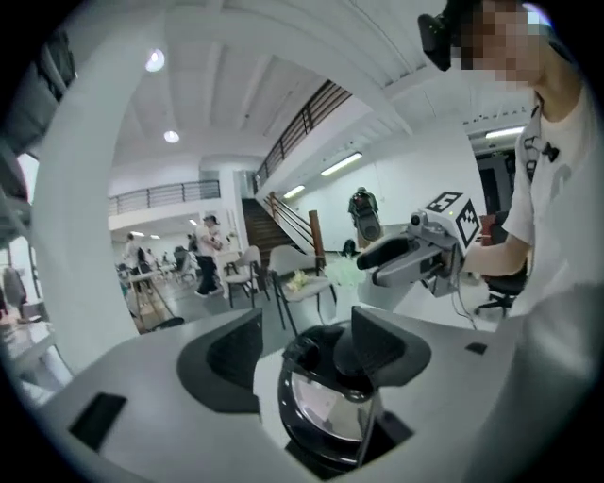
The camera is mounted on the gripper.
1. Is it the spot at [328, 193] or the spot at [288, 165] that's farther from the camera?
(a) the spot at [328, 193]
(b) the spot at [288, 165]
(a)
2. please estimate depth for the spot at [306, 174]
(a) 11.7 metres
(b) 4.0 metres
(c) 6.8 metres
(b)
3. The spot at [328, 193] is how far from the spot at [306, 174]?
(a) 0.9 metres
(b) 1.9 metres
(a)
